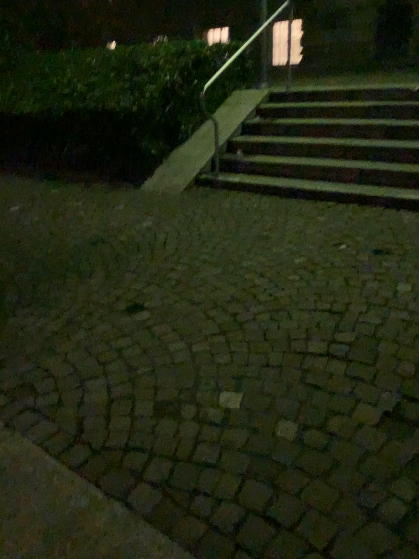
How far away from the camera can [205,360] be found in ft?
6.90

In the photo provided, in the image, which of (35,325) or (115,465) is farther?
(35,325)

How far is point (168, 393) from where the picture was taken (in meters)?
1.89

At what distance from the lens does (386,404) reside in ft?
5.78

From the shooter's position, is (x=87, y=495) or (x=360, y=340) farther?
(x=360, y=340)

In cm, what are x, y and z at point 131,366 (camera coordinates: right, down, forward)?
(-35, 42, 209)

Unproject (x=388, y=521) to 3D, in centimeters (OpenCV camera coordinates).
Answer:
(52, 72, 134)

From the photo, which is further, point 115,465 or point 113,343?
point 113,343

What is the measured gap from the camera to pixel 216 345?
222cm

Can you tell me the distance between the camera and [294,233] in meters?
3.54

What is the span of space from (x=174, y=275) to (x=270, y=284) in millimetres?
620

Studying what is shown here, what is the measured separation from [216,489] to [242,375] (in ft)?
1.98

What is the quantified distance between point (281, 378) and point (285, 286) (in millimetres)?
883

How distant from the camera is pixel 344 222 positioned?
364 centimetres

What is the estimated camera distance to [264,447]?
160cm

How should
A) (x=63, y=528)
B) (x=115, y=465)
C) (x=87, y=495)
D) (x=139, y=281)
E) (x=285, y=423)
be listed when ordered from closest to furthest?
(x=63, y=528), (x=87, y=495), (x=115, y=465), (x=285, y=423), (x=139, y=281)

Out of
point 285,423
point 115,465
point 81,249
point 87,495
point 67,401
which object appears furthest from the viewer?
point 81,249

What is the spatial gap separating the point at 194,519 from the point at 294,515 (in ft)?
0.96

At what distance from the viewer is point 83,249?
11.8ft

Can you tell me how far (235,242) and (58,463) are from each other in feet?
7.08

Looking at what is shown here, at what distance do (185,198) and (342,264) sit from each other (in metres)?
2.17

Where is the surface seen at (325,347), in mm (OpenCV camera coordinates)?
(545, 345, 2156)

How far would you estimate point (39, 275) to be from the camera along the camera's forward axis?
314 cm
